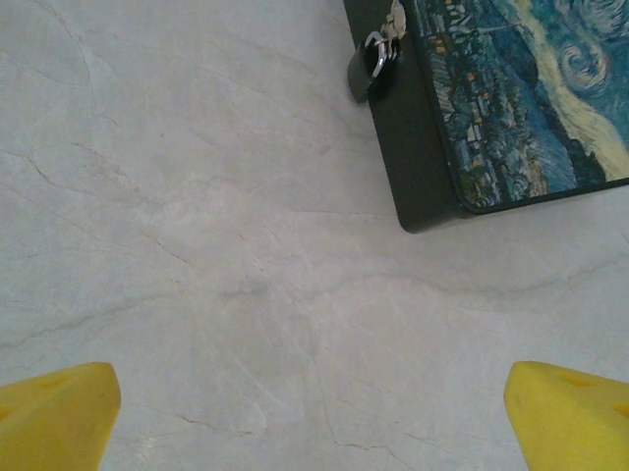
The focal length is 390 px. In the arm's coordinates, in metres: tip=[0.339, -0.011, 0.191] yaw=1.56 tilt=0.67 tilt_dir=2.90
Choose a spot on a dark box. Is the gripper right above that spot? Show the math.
Dark box: pixel (511, 109)
Spot straight below the gripper: (263, 337)
Error right in the image ≈ 0.130 m
Error up in the image ≈ 0.128 m
Image right, in the arm's axes = (cos(yaw), sin(yaw)) = (cos(1.56), sin(1.56)) = (0.011, 1.000)
Image up, in the arm's axes = (-sin(yaw), cos(yaw)) = (-1.000, 0.011)
Move = error right * image right + error up * image up = 0.130 * (0.011, 1.000) + 0.128 * (-1.000, 0.011) = (-0.127, 0.131) m
Goal = tip + move = (0.339, -0.011) + (-0.127, 0.131) = (0.212, 0.120) m
Distance to move = sqrt((-0.127)^2 + 0.131^2) = 0.182 m
Lined up (within 0.02 m)? 0.182 >= 0.02, so no
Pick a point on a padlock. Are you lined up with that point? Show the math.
Padlock: pixel (366, 72)
Spot straight below the gripper: (263, 337)
Error right in the image ≈ 0.062 m
Error up in the image ≈ 0.177 m
Image right, in the arm's axes = (cos(yaw), sin(yaw)) = (cos(1.56), sin(1.56)) = (0.011, 1.000)
Image up, in the arm's axes = (-sin(yaw), cos(yaw)) = (-1.000, 0.011)
Move = error right * image right + error up * image up = 0.062 * (0.011, 1.000) + 0.177 * (-1.000, 0.011) = (-0.176, 0.064) m
Goal = tip + move = (0.339, -0.011) + (-0.176, 0.064) = (0.163, 0.053) m
Distance to move = sqrt((-0.176)^2 + 0.064^2) = 0.187 m
Lined up (within 0.02 m)? 0.187 >= 0.02, so no
